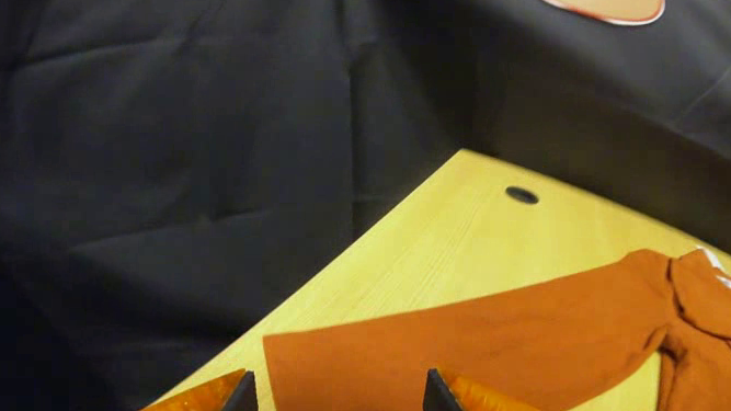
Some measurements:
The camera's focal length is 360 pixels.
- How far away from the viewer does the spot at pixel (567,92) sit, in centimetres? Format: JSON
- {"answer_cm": 46.5}
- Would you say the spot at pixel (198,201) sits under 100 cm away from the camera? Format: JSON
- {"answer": true}
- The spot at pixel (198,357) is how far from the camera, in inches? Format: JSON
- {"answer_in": 26.6}
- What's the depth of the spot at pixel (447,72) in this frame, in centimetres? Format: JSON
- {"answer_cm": 56.1}
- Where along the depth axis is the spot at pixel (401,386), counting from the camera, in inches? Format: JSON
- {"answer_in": 7.8}
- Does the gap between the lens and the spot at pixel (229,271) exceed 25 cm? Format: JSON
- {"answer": true}
